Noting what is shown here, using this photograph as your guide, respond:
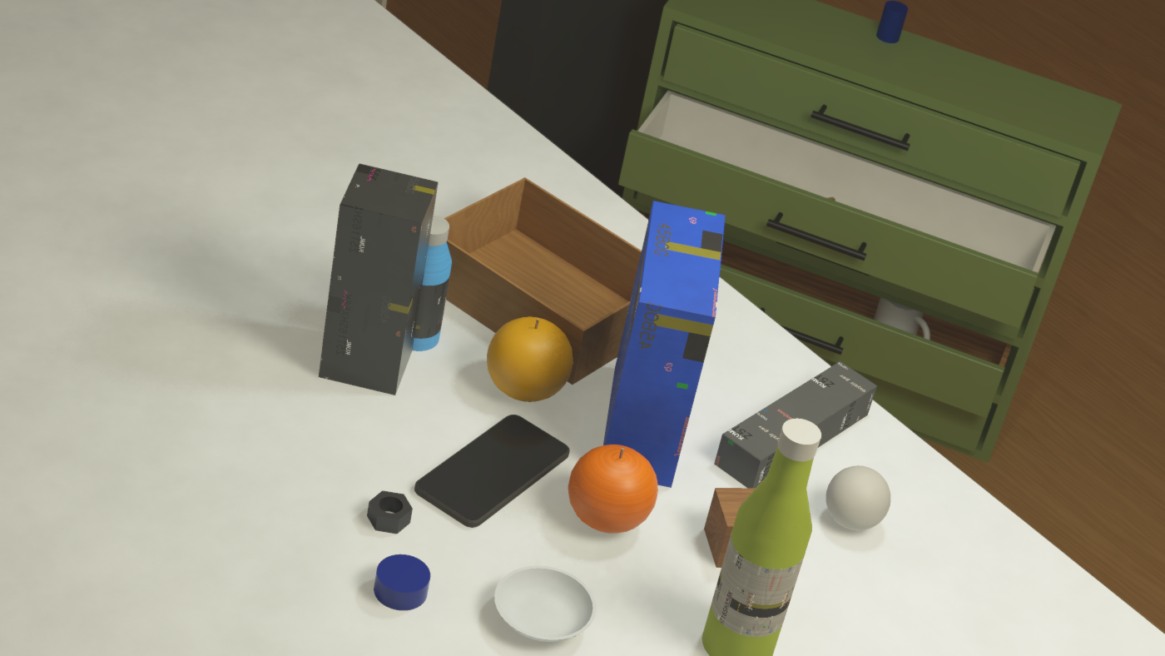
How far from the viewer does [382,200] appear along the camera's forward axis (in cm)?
187.7

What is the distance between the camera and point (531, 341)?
1957 mm

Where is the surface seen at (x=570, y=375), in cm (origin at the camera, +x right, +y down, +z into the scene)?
(-1.1, 4.3, 202.7)

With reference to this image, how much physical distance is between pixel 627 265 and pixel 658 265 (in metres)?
0.26

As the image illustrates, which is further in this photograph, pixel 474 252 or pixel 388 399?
pixel 474 252

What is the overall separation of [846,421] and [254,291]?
0.57 metres

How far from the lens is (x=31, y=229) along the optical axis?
2.08m

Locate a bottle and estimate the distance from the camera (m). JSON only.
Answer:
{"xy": [765, 552], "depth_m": 1.698}

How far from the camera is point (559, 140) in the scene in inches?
136.38

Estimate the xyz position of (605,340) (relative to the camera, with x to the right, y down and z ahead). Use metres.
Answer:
(0.021, 0.011, 2.036)

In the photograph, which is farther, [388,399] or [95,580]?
[388,399]

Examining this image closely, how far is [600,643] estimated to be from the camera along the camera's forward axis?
5.820ft

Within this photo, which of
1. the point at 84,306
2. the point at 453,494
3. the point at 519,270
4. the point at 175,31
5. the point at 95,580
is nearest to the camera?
the point at 95,580

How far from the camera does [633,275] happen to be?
212.4cm

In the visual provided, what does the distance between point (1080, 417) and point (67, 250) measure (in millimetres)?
1972

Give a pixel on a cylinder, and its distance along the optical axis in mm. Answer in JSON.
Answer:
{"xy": [402, 582], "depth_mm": 1761}

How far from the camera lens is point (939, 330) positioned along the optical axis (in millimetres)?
3426

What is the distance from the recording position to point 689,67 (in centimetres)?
321.4

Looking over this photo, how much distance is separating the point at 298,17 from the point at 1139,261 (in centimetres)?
198.7
